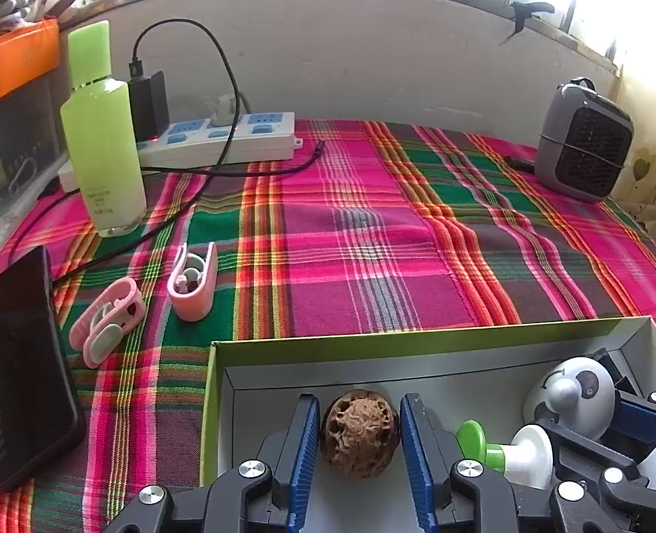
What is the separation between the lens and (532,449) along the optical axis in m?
0.090

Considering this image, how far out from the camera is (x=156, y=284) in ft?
0.592

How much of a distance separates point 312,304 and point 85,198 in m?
0.179

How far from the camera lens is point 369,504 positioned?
100 mm

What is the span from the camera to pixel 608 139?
0.842ft

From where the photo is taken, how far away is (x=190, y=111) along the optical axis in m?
0.419

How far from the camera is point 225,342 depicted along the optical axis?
0.367 feet

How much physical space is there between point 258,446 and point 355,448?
0.044 meters

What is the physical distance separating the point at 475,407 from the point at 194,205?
22.6 centimetres

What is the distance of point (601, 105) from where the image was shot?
0.787ft

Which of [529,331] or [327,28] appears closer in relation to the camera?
[529,331]

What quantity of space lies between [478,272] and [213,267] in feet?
0.526

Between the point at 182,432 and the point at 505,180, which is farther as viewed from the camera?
the point at 505,180

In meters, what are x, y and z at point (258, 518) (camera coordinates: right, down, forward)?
(-0.017, 0.055, 0.059)

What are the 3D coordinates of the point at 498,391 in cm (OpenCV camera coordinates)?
(8.0, 5.7, 13.6)

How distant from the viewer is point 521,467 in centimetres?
8.7

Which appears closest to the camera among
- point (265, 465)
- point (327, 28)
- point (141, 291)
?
point (265, 465)
